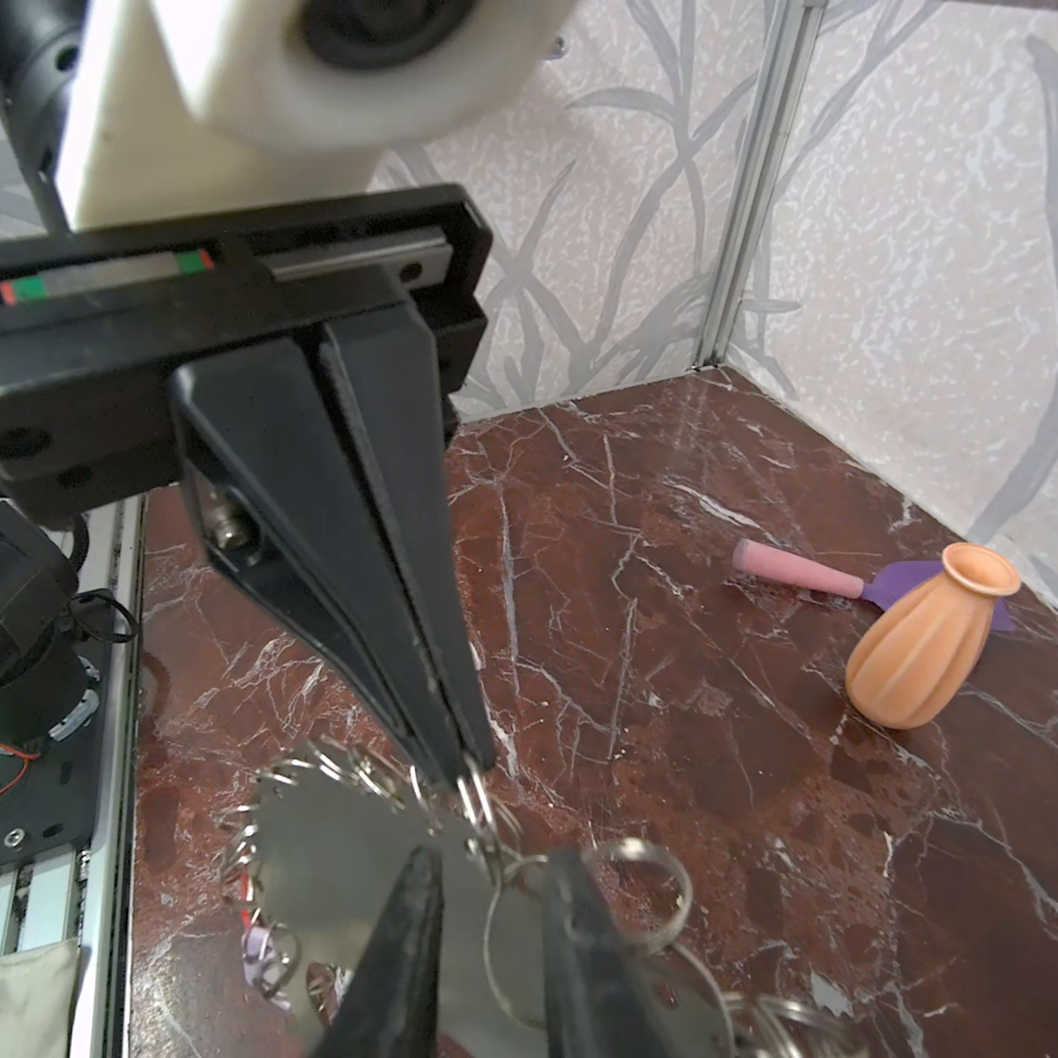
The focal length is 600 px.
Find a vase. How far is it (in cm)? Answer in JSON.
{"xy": [915, 655], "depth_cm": 36.9}
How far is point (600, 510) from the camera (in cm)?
57.6
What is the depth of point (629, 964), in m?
0.068
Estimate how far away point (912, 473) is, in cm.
61.3
